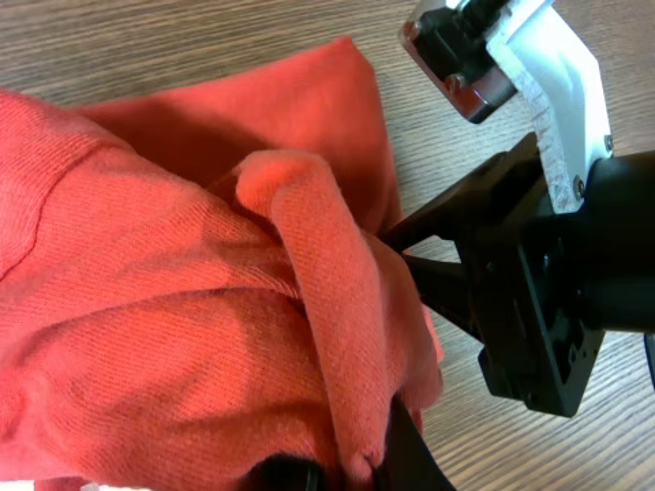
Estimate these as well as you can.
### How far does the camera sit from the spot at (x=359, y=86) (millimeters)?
~207 mm.

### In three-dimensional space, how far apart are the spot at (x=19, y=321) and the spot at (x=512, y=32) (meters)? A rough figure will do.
~0.13 m.

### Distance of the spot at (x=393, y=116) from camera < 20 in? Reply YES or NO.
YES.

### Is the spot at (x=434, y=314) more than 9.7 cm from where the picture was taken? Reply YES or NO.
YES.

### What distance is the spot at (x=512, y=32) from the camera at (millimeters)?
~108 mm.

